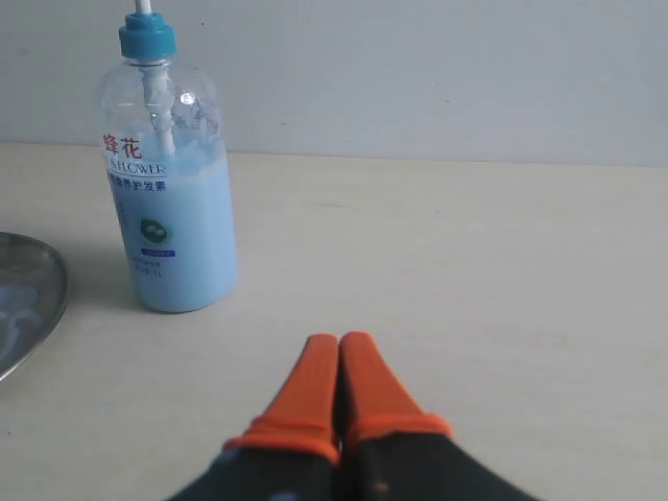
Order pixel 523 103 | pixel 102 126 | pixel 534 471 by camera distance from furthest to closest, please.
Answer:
pixel 523 103, pixel 102 126, pixel 534 471

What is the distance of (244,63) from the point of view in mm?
643

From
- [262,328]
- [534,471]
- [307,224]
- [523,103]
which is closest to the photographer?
[534,471]

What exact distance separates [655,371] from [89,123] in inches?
27.61

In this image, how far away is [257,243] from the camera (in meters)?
0.51

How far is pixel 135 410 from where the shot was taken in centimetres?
33.9

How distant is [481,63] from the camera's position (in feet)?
2.01

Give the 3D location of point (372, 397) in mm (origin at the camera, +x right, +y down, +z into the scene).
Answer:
(7, 28, 87)

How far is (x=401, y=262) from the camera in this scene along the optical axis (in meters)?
0.48

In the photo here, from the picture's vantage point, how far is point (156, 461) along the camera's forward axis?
0.31 metres

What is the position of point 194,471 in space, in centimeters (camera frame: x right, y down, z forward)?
(-8.0, 14.0, 30.3)

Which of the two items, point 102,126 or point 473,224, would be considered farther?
point 473,224

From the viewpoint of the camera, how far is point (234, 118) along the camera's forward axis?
684mm

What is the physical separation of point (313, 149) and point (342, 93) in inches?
3.49

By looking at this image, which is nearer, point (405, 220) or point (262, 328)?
point (262, 328)

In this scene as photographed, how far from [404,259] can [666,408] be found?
231mm

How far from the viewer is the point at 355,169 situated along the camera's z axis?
667mm

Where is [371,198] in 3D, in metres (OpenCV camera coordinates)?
(0.045, -0.038, 0.597)

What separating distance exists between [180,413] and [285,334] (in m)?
0.10

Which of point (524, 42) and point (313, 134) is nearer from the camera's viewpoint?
point (524, 42)

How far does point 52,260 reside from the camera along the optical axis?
472 millimetres

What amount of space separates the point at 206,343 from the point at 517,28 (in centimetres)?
48.1

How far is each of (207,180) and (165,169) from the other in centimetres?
3.2
